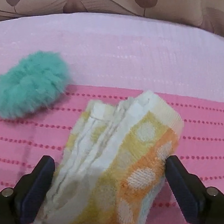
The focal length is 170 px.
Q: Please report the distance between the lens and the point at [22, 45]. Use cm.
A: Around 22.1 centimetres.
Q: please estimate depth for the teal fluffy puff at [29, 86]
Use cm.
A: About 13.1 centimetres.
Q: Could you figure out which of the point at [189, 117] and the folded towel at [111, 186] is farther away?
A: I'd go with the point at [189, 117].
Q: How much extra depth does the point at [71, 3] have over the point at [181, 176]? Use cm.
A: Approximately 20.0 centimetres.
